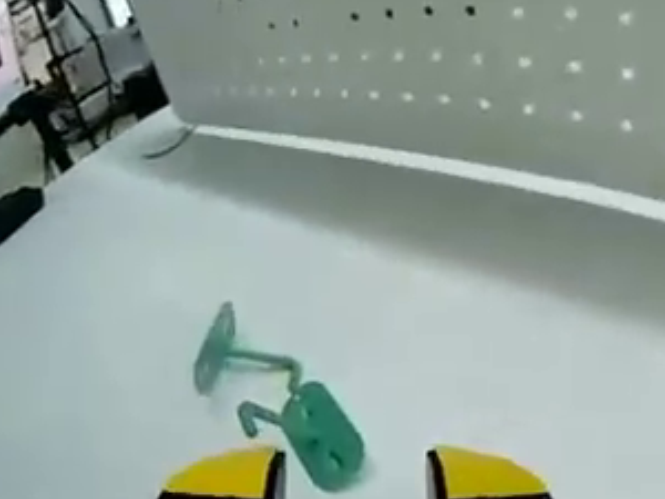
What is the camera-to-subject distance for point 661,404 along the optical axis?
0.128m

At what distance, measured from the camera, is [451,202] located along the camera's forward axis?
255mm

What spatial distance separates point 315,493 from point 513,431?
0.234 ft

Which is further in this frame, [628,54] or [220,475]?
[628,54]

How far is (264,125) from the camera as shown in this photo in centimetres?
38.2

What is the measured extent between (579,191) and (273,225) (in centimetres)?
18.1

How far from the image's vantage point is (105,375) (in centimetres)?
22.3

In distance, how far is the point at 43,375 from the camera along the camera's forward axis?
23.6 cm

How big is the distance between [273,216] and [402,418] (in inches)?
6.70

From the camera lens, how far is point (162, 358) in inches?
8.75

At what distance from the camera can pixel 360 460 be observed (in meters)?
0.144

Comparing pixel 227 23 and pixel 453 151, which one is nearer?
pixel 453 151

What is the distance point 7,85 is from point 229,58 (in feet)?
1.790

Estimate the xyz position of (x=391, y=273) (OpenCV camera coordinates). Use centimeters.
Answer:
(2.8, 1.2, 22.5)

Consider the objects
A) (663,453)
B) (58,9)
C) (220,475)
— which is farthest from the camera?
(58,9)

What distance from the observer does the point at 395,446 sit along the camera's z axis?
154 millimetres

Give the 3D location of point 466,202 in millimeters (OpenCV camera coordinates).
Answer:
(74, -26, 250)

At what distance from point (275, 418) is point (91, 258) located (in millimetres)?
230

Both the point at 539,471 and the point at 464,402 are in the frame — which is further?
the point at 464,402

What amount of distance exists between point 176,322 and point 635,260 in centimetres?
23.2

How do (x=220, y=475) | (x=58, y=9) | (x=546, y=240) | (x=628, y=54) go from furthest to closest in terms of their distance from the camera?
(x=58, y=9), (x=546, y=240), (x=628, y=54), (x=220, y=475)

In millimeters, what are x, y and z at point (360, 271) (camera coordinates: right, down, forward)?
(14, 11, 232)

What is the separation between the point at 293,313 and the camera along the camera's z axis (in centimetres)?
22.3
